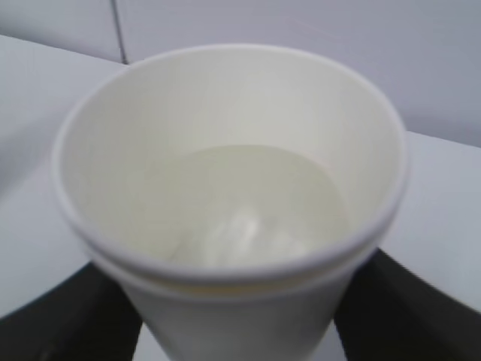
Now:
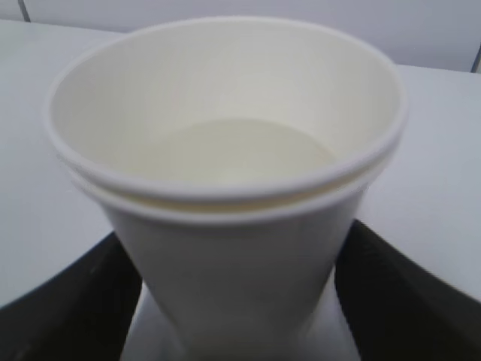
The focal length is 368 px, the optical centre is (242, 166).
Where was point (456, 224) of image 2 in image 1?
out of view
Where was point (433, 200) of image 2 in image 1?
out of view
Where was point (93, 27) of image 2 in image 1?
hidden
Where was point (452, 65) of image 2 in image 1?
out of view
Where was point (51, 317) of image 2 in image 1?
on the gripper
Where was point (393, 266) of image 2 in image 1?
on the gripper
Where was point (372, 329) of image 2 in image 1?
on the gripper
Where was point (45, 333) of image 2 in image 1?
on the gripper
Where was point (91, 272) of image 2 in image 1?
on the gripper
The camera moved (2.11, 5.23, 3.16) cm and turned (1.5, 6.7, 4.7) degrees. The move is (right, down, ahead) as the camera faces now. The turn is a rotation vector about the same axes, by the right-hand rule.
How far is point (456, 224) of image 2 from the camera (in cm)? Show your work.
Same point in image 1: out of view, so can't triangulate
Depth by eye ≈ 16.0 cm
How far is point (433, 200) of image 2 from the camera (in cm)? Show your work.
Same point in image 1: out of view, so can't triangulate
Depth by eye ≈ 17.1 cm
